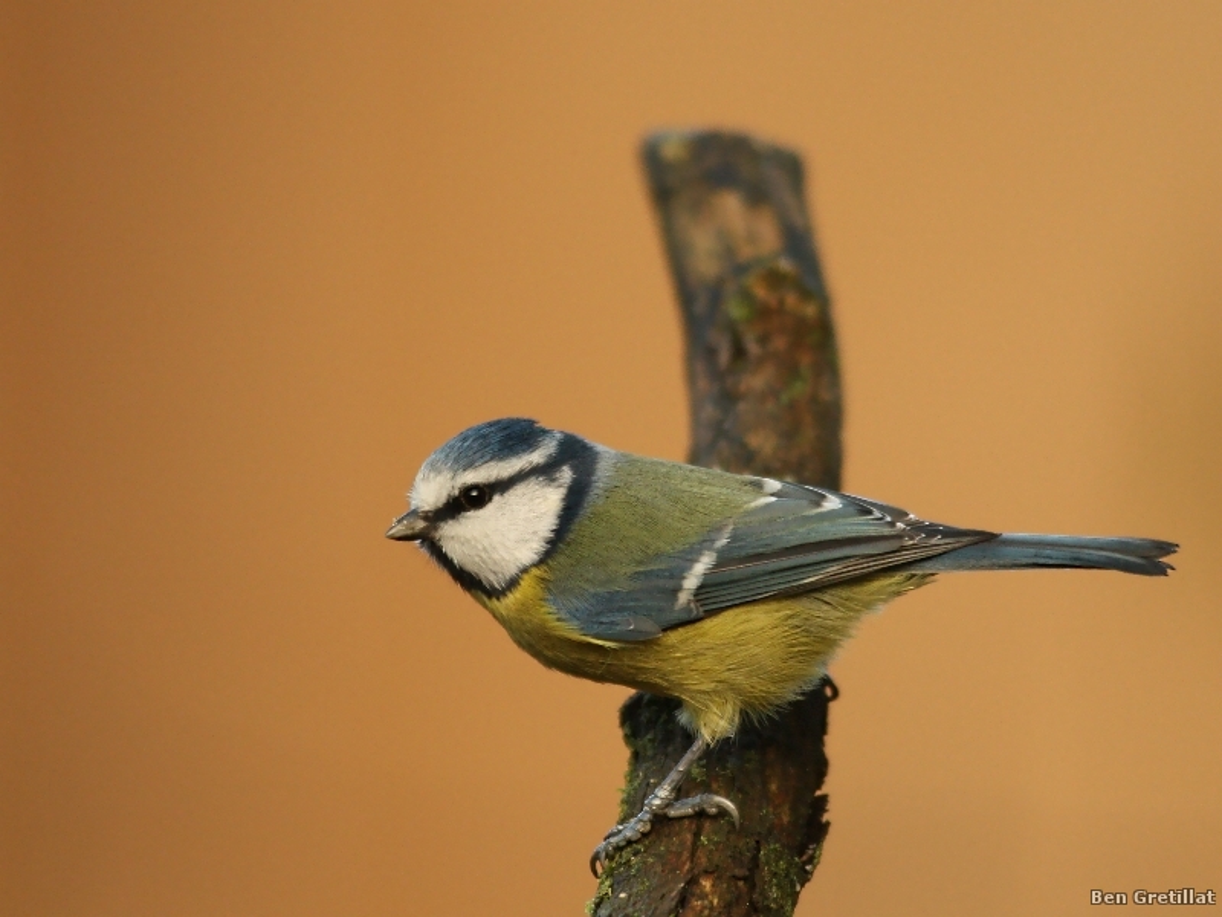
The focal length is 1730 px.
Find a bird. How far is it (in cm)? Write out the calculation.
Position in the image: (686, 576)
Endpoints: (387, 534), (1163, 570)
Apparent span = √((1163 − 387)² + (570 − 534)²) = 777 px
True span ≈ 11.3 cm
Depth = focal length × true span / apparent span = 1730 × 11.3 / 777 = 25.2 cm
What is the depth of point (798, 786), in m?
0.246
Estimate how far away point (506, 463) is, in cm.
25.0
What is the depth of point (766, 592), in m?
0.248
